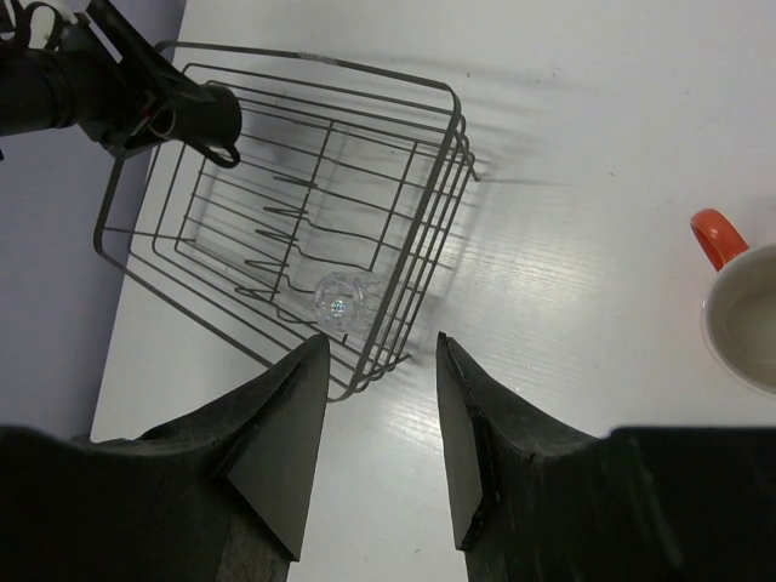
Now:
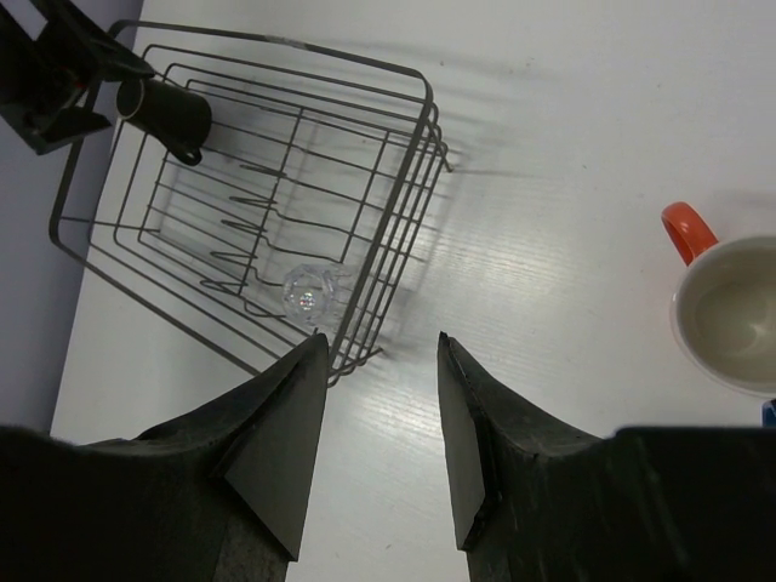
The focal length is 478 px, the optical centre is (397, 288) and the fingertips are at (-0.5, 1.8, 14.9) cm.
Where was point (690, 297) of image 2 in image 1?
[720, 304]
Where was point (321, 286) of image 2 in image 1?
[352, 294]
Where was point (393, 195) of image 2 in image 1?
[422, 205]
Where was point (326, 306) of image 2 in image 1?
[356, 312]
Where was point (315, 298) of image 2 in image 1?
[346, 305]
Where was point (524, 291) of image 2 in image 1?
[551, 298]
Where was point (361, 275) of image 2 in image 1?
[391, 283]
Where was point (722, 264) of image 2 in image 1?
[753, 271]
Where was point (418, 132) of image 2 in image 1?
[447, 143]
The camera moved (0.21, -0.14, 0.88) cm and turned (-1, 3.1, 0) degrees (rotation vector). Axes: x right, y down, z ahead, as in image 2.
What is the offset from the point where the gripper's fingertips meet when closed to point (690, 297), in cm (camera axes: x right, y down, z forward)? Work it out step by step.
Match in image 1: (720, 304)
Lens distortion: small
With the camera's turn undone = (720, 304) rotated by (1, -3.1, 0) degrees = (683, 295)
Shift in x = 683 − 690 = -7 px, too small to triangulate
Estimated depth ≈ 27.7 cm
Right of the camera ≈ 17.2 cm
Down from the camera ≈ 0.5 cm
From the fingertips = (right, down, depth) − fingertips = (17.2, 0.5, 27.7) − (-0.5, 1.8, 14.9) = (17.7, -1.3, 12.8) cm
Between the fingers? no
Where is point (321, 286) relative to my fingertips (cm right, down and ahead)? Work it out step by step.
Match in image 1: (352, 294)
Lens distortion: small
With the camera's turn undone = (352, 294) rotated by (1, -3.1, 0) degrees = (326, 286)
Shift in x = 326 − 321 = 5 px, too small to triangulate
Estimated depth ≈ 37.4 cm
Right of the camera = (x − centre x) × depth ÷ focal length = (321 − 397) × 37.4 ÷ 478 = -5.9 cm
Down from the camera = (y − centre y) × depth ÷ focal length = (286 − 288) × 37.4 ÷ 478 = -0.2 cm
From the fingertips = (right, down, depth) − fingertips = (-5.9, -0.2, 37.4) − (-0.5, 1.8, 14.9) = (-5.4, -2.0, 22.5) cm
Between the fingers? no
